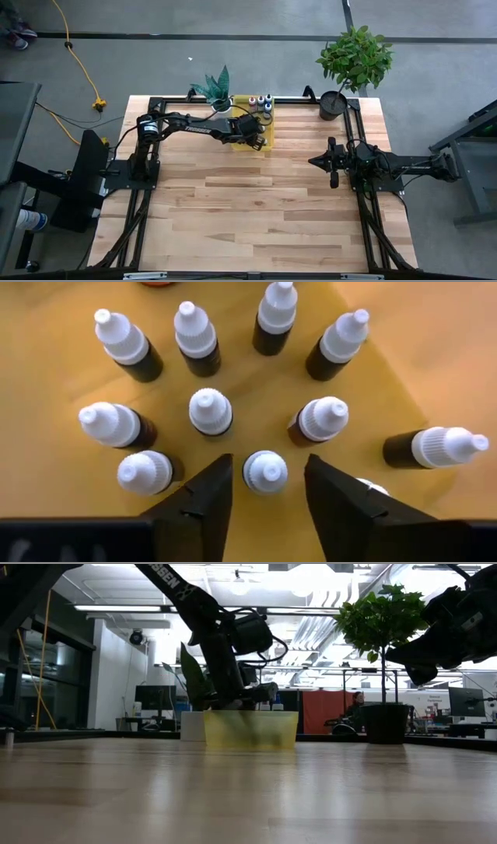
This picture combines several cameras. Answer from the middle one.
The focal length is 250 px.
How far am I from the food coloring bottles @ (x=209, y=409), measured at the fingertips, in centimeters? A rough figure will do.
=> 4 cm.
